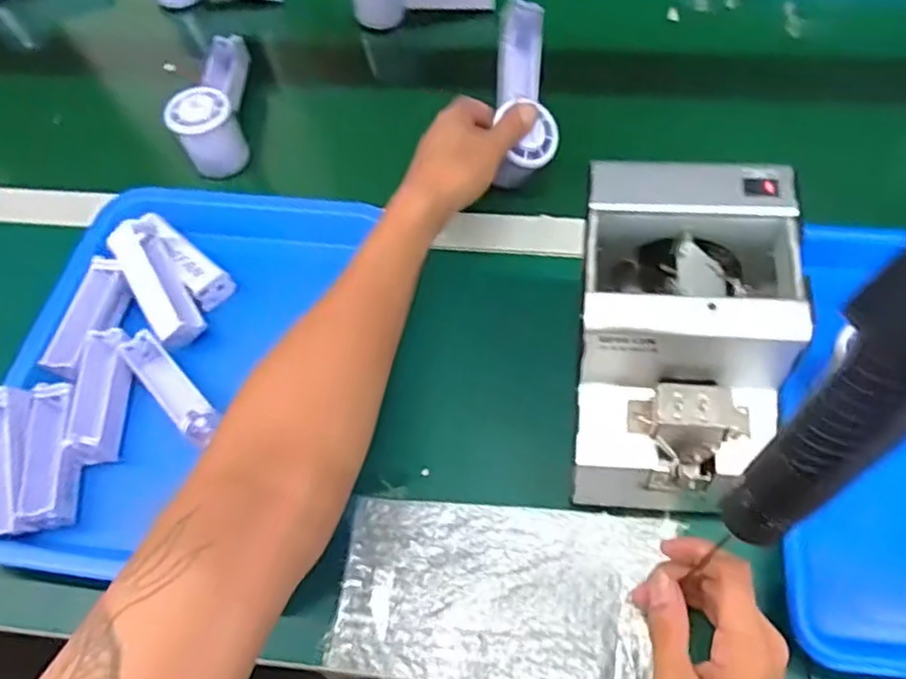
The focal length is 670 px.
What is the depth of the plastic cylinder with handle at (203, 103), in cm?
64.9
